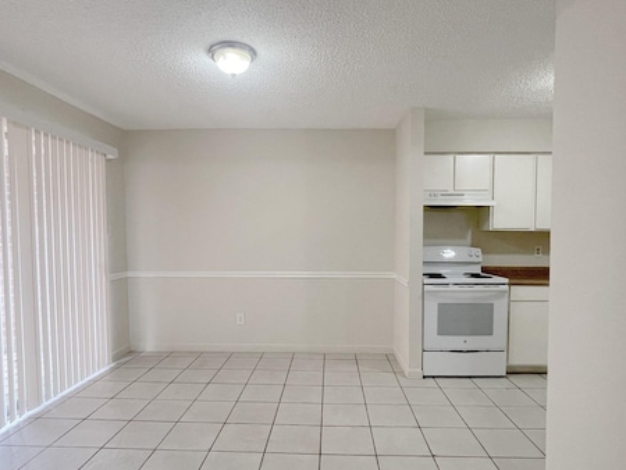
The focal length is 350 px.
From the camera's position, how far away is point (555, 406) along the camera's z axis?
0.99 meters

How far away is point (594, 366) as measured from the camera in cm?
83

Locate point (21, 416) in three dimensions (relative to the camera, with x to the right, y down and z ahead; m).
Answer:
(-2.08, 1.31, 2.48)

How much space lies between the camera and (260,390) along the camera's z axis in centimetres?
289

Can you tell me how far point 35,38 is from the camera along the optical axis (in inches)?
79.8

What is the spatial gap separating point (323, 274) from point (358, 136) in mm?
1531

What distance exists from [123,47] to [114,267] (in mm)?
2321

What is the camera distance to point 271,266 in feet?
12.4

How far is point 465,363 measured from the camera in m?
3.15

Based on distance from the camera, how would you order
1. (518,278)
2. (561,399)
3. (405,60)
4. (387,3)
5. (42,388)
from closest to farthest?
(561,399)
(387,3)
(405,60)
(42,388)
(518,278)

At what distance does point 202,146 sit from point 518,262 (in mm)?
3647

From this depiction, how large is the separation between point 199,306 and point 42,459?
192 centimetres

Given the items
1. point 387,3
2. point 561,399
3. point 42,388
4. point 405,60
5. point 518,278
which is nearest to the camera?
point 561,399

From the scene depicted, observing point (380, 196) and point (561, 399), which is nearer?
point (561, 399)

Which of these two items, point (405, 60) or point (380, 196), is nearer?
point (405, 60)

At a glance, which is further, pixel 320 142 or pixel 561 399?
pixel 320 142

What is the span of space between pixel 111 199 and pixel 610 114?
3946mm

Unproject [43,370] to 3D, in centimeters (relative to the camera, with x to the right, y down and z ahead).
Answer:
(-209, 106, 271)

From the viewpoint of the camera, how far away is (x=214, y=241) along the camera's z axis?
3.82 meters

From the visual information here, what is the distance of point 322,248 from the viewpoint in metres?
3.76

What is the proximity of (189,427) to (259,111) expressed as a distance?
8.61ft

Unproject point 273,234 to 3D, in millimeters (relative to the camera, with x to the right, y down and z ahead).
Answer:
(-425, 0, 3794)

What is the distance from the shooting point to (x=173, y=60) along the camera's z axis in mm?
2250
